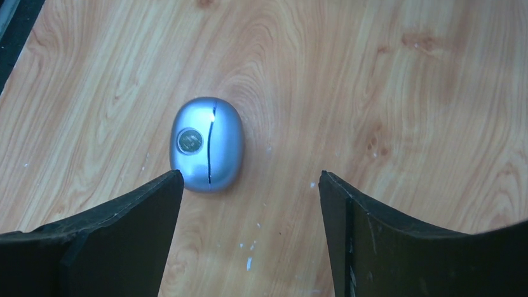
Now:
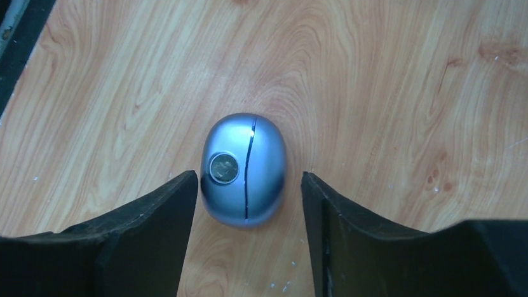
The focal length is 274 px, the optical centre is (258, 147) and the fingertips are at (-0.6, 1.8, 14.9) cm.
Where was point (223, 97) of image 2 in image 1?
[191, 86]
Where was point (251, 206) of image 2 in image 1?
[213, 172]
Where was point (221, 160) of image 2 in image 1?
[187, 135]
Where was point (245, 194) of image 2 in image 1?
[208, 162]
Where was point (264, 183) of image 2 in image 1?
[224, 153]
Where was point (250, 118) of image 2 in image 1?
[211, 100]
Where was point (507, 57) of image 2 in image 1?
[424, 44]
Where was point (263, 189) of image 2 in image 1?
[224, 158]
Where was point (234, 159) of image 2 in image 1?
[199, 134]
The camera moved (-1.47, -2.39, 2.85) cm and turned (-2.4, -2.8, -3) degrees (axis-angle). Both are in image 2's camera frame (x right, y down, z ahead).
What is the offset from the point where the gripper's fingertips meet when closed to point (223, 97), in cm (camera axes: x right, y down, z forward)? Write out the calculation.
Match in image 1: (191, 86)
Lens distortion: small
With the camera's turn undone = (191, 86) rotated by (2.4, 2.8, 3) degrees = (208, 71)
Shift in y = 71 - 97 = -26 px
Pixels from centre = 71 - 147 = -76 px
Depth = (focal length * move down - pixels from centre * move ahead) / shift = (274 * (-2.39) - (-76) * 2.85) / (-26) = (-654.86 - (-216.6)) / (-26) = -438.26 / (-26) = 16.9 cm
Right of the camera = (x - centre x) * depth / focal length = (223 - 258) * 16.9 / 274 = -2.2 cm
Down from the camera = (y - centre y) * depth / focal length = (97 - 147) * 16.9 / 274 = -3.1 cm
Offset = (right, down, depth) - fingertips = (-2.2, -3.1, 16.9) - (-0.6, 1.8, 14.9) = (-1.6, -4.9, 2.0) cm
Between the fingers? no
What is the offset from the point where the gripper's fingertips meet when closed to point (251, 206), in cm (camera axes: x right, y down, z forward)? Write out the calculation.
Match in image 1: (213, 172)
Lens distortion: small
With the camera's turn undone = (213, 172) rotated by (2.4, 2.8, 3) degrees = (226, 158)
Shift in y = 158 - 206 = -48 px
Pixels from centre = 158 - 147 = 11 px
Depth = (focal length * move down - pixels from centre * move ahead) / shift = (274 * (-2.39) - 11 * 2.85) / (-48) = (-654.86 - 31.35) / (-48) = -686.21 / (-48) = 14.3 cm
Right of the camera = (x - centre x) * depth / focal length = (251 - 258) * 14.3 / 274 = -0.4 cm
Down from the camera = (y - centre y) * depth / focal length = (206 - 147) * 14.3 / 274 = 3.1 cm
Offset = (right, down, depth) - fingertips = (-0.4, 3.1, 14.3) - (-0.6, 1.8, 14.9) = (0.2, 1.3, -0.6) cm
Between the fingers? yes
